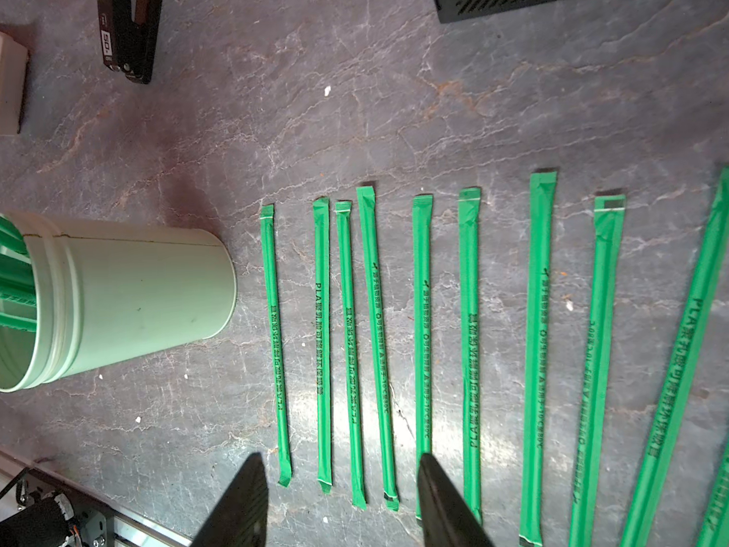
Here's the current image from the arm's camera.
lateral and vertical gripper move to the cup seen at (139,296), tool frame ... left by 5.9 inches; down by 1.1 inches
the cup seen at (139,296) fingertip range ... 8.4 inches
